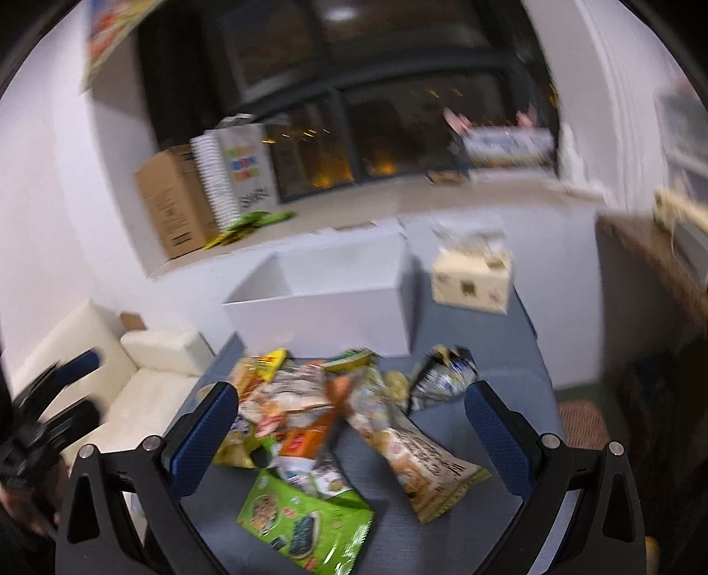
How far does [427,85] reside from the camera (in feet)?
2.38

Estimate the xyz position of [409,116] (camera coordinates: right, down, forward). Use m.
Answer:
(0.227, -0.707, 0.818)

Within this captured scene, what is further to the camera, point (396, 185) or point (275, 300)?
point (396, 185)

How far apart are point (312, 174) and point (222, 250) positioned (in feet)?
1.83

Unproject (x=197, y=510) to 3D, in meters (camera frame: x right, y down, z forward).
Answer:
(-0.189, 0.255, 0.228)

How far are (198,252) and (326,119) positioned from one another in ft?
2.30

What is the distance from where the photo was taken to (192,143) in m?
0.71

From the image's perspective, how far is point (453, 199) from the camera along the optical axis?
0.56m

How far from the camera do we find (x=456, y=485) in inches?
6.96

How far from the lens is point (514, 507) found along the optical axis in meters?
0.17

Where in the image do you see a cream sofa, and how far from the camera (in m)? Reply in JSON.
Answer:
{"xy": [132, 375], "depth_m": 0.994}

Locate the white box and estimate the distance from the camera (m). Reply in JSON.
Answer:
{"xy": [323, 301], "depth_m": 0.354}

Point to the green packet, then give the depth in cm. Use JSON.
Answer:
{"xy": [305, 522], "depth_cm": 18.6}

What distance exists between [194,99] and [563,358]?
6.121 ft

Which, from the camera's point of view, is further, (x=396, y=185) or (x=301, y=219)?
(x=396, y=185)

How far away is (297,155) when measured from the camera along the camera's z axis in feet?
3.29

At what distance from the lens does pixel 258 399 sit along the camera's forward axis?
0.32 m

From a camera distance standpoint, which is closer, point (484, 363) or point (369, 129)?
point (484, 363)

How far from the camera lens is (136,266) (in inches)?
31.11

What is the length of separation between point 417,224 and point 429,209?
0.163 ft
